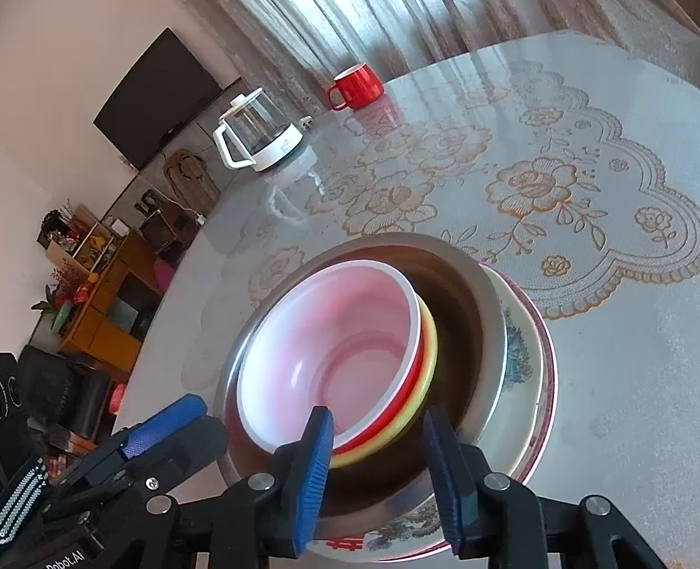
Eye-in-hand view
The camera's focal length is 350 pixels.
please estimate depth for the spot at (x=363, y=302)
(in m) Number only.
0.197
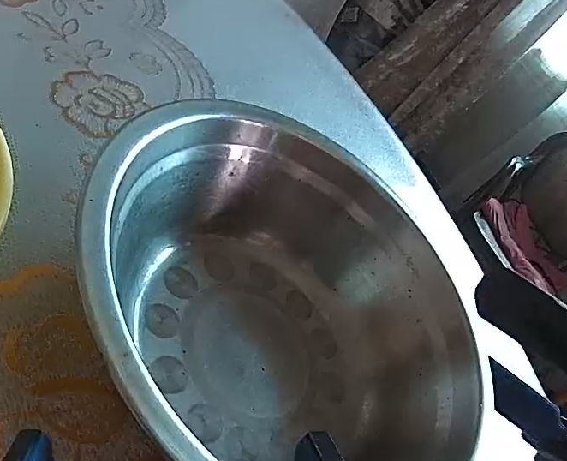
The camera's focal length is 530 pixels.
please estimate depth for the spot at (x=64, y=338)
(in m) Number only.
0.166
